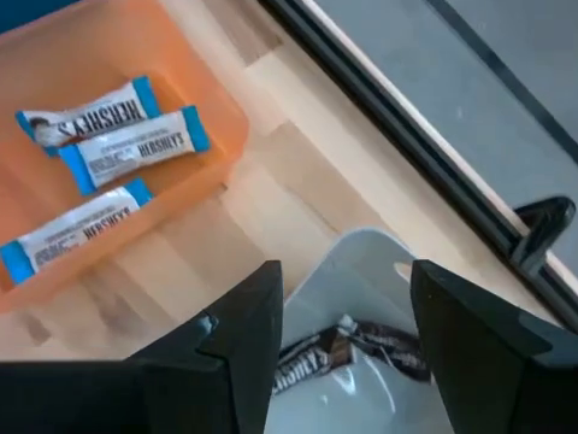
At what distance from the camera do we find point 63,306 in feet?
0.852

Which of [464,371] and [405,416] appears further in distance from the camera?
[405,416]

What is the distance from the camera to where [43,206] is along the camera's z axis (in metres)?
0.271

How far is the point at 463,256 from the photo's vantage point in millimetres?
305

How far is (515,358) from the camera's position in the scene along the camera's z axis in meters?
0.060

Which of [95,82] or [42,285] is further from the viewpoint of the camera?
[95,82]

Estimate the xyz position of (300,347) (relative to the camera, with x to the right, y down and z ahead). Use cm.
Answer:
(0.8, 8.7, 26.2)

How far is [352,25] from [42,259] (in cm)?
137.1

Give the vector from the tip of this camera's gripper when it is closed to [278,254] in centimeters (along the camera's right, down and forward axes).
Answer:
(-2.6, 1.0, 17.8)

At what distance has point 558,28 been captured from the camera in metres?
1.519

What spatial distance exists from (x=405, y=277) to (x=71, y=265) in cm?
20.6

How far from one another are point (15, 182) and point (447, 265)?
12.33 inches

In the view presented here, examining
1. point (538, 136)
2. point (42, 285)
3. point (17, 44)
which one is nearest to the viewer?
point (17, 44)

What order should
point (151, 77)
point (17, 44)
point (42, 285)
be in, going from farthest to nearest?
point (151, 77), point (42, 285), point (17, 44)

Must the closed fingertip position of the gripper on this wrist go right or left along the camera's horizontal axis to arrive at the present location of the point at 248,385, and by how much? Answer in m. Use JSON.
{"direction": "left", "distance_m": 0.027}

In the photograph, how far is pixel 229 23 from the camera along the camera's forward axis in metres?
0.325

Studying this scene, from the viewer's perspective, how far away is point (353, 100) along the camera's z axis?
1.061ft

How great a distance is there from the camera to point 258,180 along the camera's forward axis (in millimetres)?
297

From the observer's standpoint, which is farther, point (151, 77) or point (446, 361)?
point (151, 77)

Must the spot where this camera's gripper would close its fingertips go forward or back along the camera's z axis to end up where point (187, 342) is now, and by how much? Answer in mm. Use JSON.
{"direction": "back", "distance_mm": 45}

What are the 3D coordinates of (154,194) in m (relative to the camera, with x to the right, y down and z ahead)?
(-0.093, -0.016, 0.281)

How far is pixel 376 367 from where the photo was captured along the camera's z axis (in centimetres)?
27.2

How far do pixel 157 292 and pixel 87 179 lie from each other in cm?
8.7

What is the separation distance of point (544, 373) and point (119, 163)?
0.266 metres

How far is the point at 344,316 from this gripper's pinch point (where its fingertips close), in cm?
16.0

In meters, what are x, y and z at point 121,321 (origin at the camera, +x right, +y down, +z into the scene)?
(-0.108, 0.067, 0.262)
